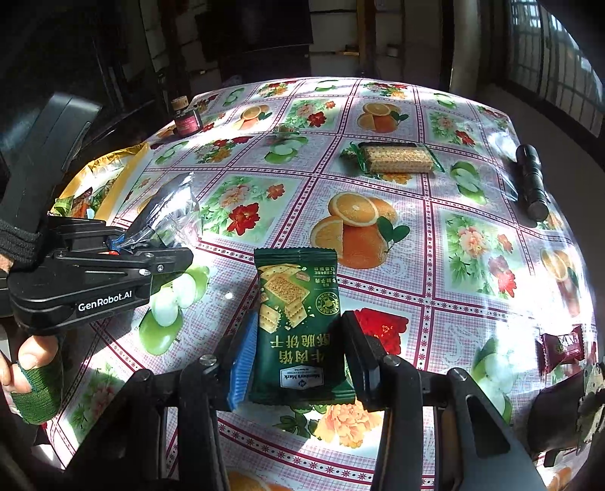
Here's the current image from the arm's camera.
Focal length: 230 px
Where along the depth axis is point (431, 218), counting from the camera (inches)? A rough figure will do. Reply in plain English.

The camera is separated from point (431, 218) by 8 inches.

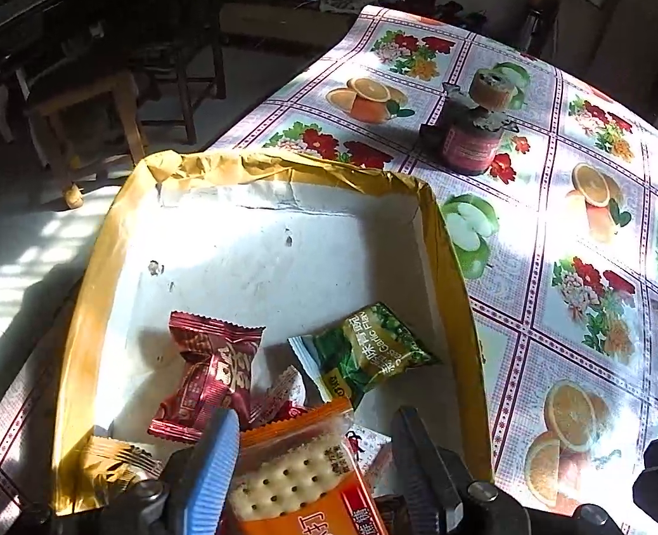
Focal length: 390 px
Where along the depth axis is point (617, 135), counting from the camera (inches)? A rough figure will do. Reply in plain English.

The camera is separated from point (617, 135) by 14 inches.

